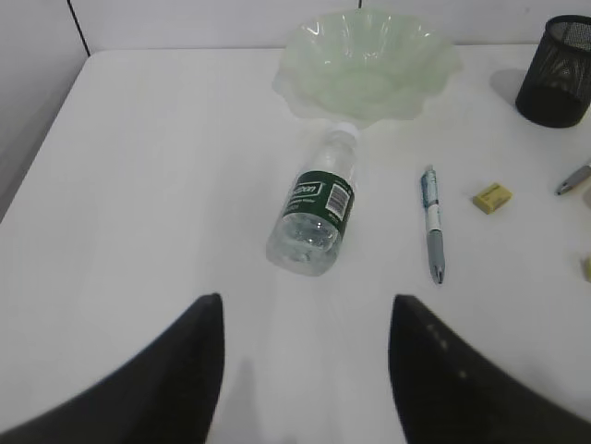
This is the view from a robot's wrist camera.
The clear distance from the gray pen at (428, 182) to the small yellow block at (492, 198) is 3.6 cm.
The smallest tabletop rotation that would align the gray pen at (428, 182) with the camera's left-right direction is 84 degrees.
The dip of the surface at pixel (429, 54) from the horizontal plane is 48 degrees.
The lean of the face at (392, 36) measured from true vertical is 35 degrees.
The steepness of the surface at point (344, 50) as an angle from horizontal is 47 degrees.
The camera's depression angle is 50 degrees.
